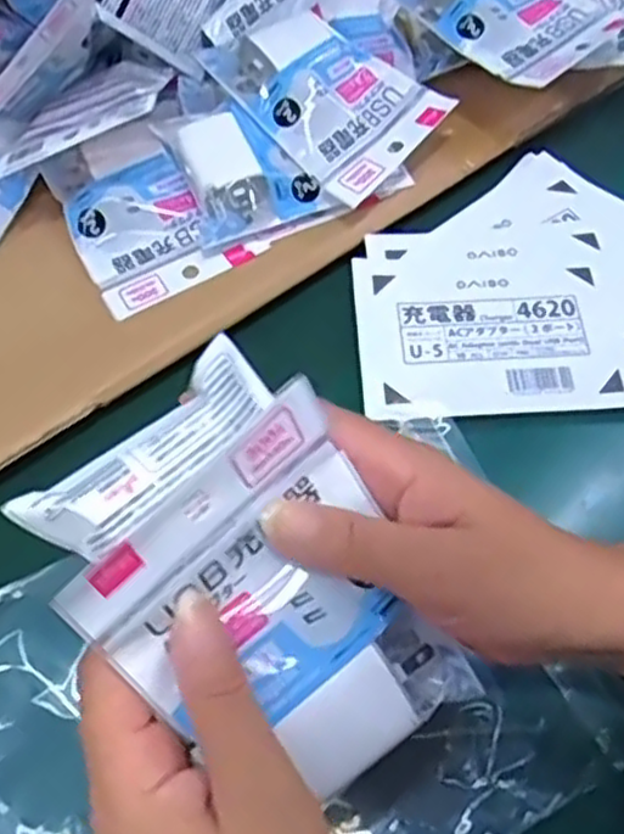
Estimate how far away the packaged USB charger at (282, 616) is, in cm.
26.8
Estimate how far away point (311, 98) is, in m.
0.484
